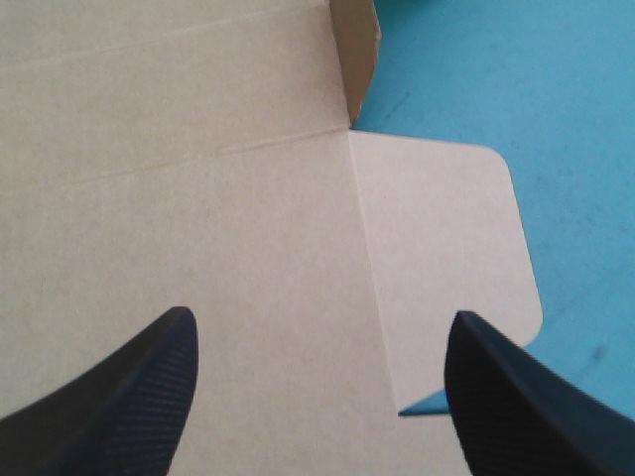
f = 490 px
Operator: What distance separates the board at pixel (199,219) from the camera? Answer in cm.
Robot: 34 cm
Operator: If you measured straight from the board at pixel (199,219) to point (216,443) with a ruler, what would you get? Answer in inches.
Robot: 6 in
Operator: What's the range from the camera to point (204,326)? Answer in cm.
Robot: 33 cm
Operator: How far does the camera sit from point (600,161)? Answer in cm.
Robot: 32 cm
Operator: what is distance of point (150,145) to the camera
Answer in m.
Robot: 0.35 m
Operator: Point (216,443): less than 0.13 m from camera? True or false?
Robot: False
